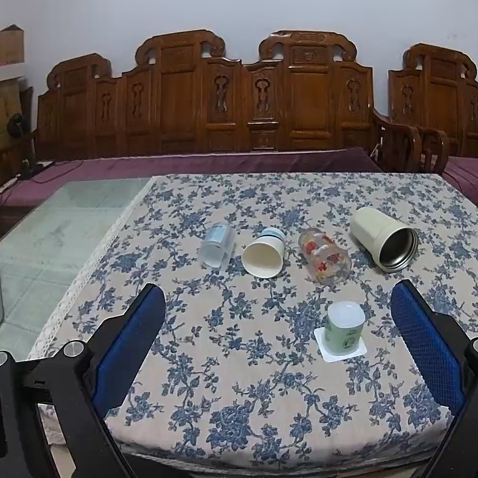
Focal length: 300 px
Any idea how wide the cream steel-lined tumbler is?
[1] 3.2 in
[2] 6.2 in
1
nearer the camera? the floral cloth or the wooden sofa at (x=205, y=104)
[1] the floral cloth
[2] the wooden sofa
1
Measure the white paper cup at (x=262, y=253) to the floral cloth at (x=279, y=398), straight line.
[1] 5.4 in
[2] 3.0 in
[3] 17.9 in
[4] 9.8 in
4
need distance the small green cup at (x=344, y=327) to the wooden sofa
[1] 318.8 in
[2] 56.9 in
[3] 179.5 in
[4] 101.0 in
2
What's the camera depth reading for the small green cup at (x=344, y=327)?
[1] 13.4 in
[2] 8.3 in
1
